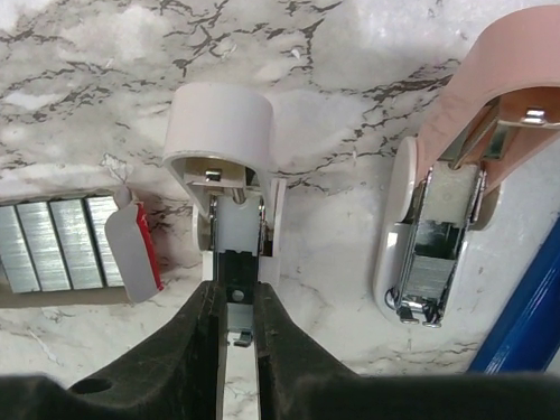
Along the viewing direction, how far away is the point at (48, 248) in cm?
=> 17.3 cm
At what distance from the camera does the point at (429, 11) appear in cm?
=> 14.8 cm
Camera-to-point at (389, 210) range in cm?
=> 15.8 cm
Please tell me the depth of the point at (74, 194) as seen from the camera. Give it in cm.
=> 17.0 cm
How far off is the point at (383, 54) from whoever took this picture in cm?
=> 15.3 cm
Tell me the distance between the point at (74, 194) and the point at (48, 248). Give it in cm.
=> 2.3 cm
depth of the point at (373, 221)
Give it in cm.
=> 16.8 cm
